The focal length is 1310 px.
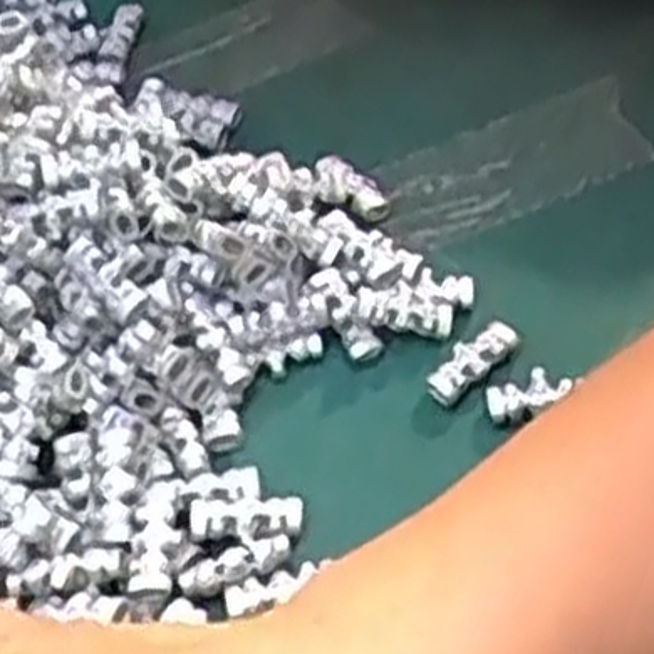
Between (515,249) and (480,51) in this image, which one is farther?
(480,51)

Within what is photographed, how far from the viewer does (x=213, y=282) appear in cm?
40.0

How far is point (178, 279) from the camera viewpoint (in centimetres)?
39.9

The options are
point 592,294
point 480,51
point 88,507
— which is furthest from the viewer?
point 480,51

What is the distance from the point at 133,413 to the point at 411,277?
94mm

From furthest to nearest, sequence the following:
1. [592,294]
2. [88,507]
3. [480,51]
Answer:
[480,51] → [592,294] → [88,507]

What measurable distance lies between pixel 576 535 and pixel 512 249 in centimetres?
14.9

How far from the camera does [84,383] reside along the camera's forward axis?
37.6cm

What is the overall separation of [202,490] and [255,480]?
15 millimetres

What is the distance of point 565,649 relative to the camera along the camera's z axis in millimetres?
279

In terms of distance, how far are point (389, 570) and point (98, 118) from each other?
0.19m

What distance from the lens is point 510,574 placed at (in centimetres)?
27.9

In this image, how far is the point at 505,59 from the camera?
0.48 metres

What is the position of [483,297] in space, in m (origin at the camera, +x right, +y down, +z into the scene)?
(0.048, -0.009, 0.401)

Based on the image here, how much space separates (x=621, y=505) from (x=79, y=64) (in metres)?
0.28

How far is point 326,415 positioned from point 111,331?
0.220 ft

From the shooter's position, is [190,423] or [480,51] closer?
[190,423]

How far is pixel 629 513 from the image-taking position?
0.28 metres

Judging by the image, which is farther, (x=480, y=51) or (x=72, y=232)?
(x=480, y=51)

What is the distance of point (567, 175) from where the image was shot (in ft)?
1.43

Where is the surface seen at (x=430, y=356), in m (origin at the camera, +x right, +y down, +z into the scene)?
(0.031, 0.009, 0.395)

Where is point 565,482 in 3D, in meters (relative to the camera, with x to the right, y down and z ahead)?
(0.053, 0.034, 0.294)

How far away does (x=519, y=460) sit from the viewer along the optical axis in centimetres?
30.5
